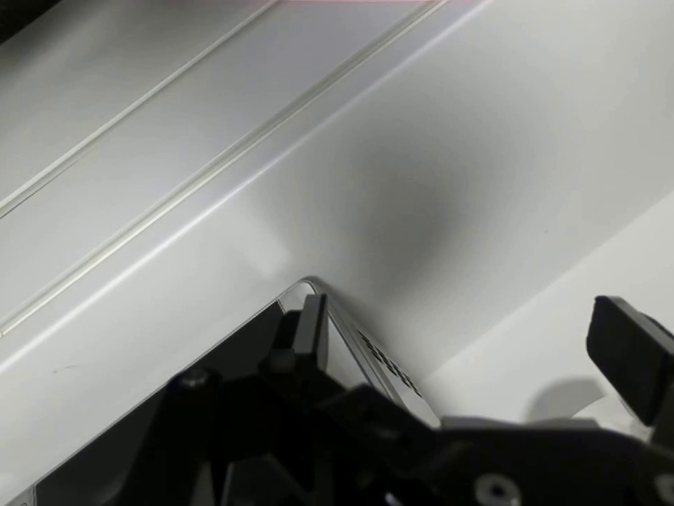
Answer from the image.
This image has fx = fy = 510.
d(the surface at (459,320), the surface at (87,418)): 47.6 centimeters.
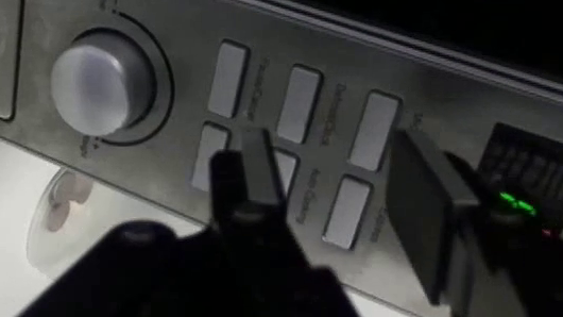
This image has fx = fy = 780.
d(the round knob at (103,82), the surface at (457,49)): 10.0 centimeters.
